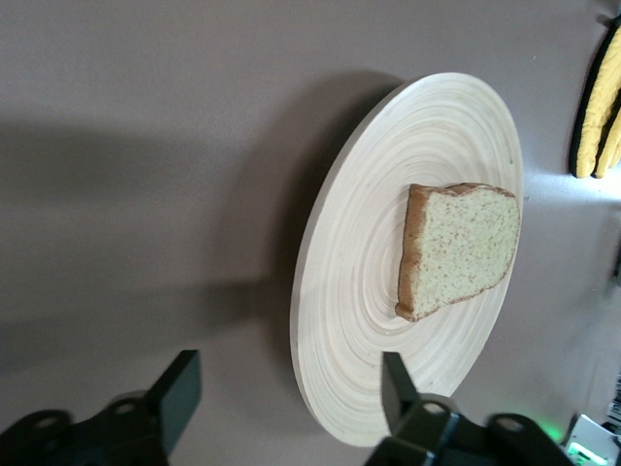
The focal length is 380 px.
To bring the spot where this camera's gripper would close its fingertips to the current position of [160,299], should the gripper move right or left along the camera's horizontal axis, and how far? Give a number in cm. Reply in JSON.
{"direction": "left", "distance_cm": 7.3}

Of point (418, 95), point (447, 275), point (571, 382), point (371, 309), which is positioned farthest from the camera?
point (571, 382)

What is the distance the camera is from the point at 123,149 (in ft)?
0.58

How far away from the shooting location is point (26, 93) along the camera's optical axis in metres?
0.15

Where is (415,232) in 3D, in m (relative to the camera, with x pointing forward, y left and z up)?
(0.309, -0.084, 0.004)

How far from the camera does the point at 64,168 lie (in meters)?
0.16

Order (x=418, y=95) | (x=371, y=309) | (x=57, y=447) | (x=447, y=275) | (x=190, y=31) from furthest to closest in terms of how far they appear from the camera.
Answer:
(x=447, y=275) > (x=371, y=309) > (x=418, y=95) > (x=190, y=31) > (x=57, y=447)

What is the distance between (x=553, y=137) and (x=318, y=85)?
444mm

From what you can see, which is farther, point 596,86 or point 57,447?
point 596,86

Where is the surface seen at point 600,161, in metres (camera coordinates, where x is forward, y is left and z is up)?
(0.634, -0.488, 0.129)

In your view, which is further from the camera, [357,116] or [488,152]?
[488,152]

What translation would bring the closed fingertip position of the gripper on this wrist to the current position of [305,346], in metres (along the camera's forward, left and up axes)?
(0.064, -0.005, -0.004)

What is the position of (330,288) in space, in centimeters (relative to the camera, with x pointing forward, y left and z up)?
(25.7, -1.1, -3.5)

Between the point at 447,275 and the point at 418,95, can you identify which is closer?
the point at 418,95

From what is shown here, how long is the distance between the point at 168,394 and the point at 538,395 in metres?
0.86

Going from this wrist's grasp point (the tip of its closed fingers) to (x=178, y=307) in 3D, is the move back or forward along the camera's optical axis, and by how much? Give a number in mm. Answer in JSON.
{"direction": "forward", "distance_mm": 47}

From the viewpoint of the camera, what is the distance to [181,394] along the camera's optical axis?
5.28 inches

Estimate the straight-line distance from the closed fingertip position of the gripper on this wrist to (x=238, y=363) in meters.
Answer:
0.10

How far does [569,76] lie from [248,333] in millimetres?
563

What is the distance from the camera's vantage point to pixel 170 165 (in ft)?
0.63

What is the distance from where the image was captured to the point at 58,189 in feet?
0.54

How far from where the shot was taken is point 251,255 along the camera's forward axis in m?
0.24

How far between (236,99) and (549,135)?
19.29 inches

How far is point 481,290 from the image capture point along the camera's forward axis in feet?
1.22

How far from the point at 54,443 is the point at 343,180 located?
6.76 inches

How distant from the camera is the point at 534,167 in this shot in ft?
1.67

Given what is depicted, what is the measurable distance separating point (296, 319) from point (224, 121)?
0.12m
